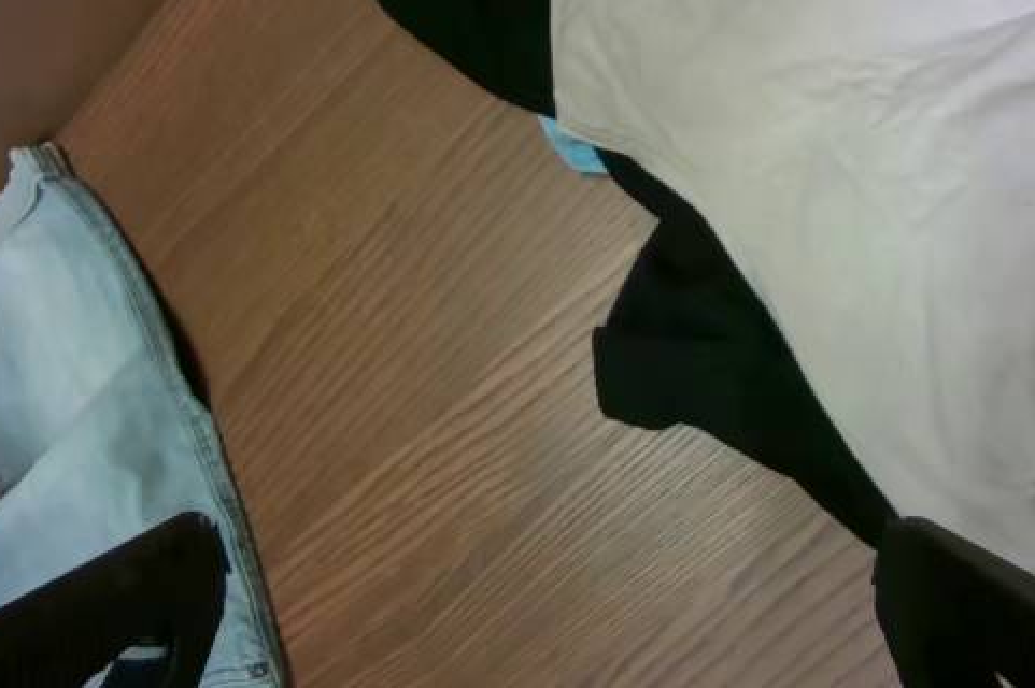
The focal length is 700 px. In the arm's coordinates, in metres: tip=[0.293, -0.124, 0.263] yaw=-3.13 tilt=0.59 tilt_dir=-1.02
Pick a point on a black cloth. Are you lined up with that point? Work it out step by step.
Black cloth: pixel (696, 366)
Spot straight below the gripper: (720, 406)
Gap right in the image ≈ -0.011 m
Gap up in the image ≈ 0.018 m
Image right, in the arm's axes = (cos(yaw), sin(yaw)) = (cos(-3.13), sin(-3.13)) = (-1.000, -0.012)
Image up, in the arm's axes = (-sin(yaw), cos(yaw)) = (0.012, -1.000)
Move = gap right × image right + gap up × image up = -0.011 × (-1.000, -0.012) + 0.018 × (0.012, -1.000) = (0.011, -0.018) m
Goal = tip + move = (0.293, -0.124) + (0.011, -0.018) = (0.304, -0.142) m
Length of the move = √(0.011² + (-0.018)²) = 0.021 m
Lined up (within 0.02 m)? 0.021 ≥ 0.02, so no
